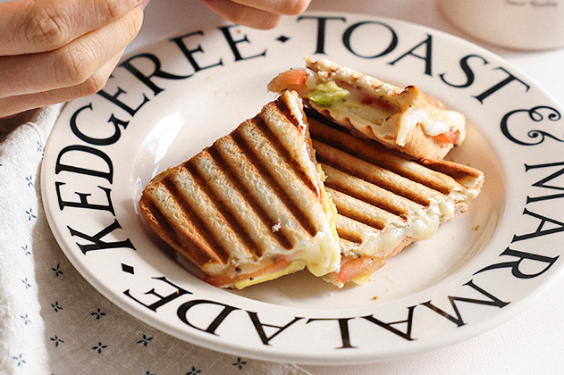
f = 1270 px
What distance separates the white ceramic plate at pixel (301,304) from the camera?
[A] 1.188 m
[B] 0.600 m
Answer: [B] 0.600 m
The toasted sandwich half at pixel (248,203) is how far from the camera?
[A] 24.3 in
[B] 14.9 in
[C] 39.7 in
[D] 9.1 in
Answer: [A] 24.3 in
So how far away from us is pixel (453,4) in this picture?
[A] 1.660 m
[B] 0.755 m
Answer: [B] 0.755 m
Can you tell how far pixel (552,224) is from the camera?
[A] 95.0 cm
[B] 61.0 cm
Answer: [B] 61.0 cm
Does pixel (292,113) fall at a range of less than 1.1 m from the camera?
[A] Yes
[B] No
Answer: [A] Yes
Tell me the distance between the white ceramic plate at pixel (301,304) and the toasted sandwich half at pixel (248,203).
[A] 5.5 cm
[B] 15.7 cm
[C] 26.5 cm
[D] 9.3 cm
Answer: [A] 5.5 cm
